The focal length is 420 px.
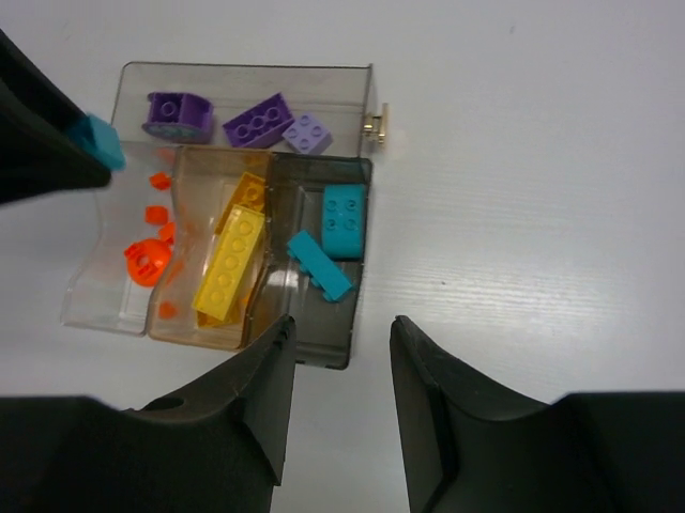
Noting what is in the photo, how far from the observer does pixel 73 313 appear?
0.349 metres

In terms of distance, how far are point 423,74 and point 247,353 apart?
360 mm

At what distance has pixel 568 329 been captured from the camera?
0.341 metres

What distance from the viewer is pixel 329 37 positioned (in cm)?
41.1

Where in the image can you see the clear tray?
[257,72]

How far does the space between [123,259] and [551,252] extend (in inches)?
15.38

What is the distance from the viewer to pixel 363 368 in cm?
36.1

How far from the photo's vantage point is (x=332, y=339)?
0.368m

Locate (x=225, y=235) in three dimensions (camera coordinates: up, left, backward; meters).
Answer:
(0.020, 0.105, -0.362)

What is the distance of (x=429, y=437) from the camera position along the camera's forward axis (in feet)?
0.272

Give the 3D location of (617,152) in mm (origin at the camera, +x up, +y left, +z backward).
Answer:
(92, -230, -356)

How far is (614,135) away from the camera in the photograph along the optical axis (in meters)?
0.358

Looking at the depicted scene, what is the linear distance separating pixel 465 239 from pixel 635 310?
14.5cm

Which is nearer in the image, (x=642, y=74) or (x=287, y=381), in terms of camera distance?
(x=287, y=381)

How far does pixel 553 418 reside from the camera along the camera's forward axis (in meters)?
0.041

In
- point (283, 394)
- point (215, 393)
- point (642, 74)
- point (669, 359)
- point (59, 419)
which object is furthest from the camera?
point (642, 74)

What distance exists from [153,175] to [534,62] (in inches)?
14.77

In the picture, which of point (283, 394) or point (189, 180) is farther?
point (189, 180)

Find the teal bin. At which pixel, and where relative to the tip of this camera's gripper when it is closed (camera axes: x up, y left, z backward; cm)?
[295,203], offset (7.4, 4.5, -23.7)
